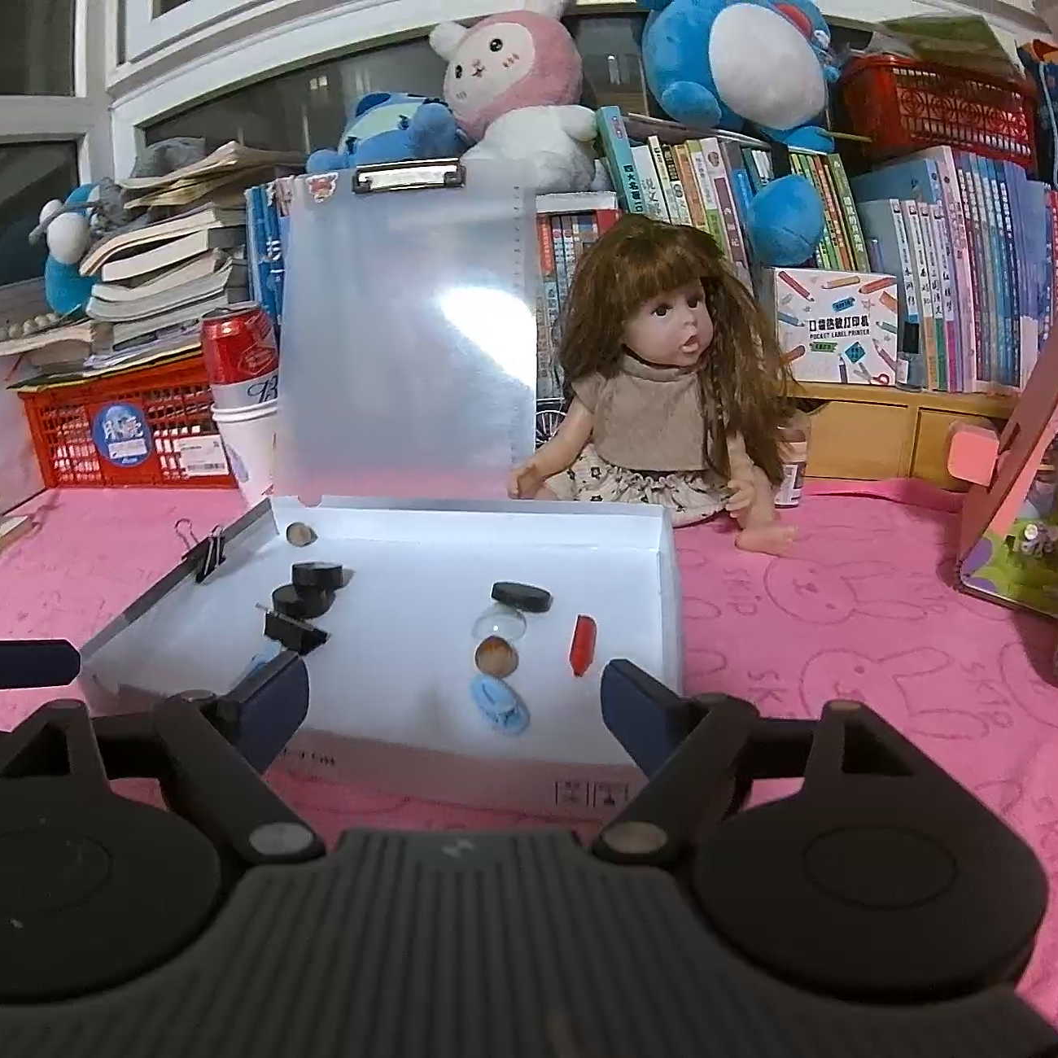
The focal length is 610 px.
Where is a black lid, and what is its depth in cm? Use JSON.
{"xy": [522, 596], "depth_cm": 34.1}
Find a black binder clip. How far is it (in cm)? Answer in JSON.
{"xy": [295, 631], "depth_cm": 33.1}
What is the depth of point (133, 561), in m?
0.468
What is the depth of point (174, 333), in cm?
54.0
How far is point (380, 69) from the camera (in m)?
0.632
